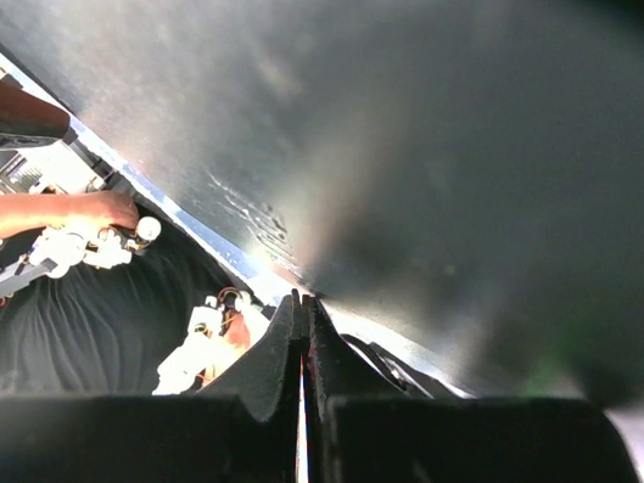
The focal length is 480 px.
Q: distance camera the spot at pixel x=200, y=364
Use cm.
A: 81.7 centimetres
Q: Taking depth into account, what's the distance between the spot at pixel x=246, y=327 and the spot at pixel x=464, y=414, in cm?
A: 94.0 centimetres
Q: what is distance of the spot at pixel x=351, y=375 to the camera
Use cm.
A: 8.5 centimetres
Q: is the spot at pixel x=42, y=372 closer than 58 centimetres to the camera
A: no
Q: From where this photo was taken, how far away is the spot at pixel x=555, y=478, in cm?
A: 3.0 centimetres
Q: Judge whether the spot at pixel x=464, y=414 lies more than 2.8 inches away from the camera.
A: no
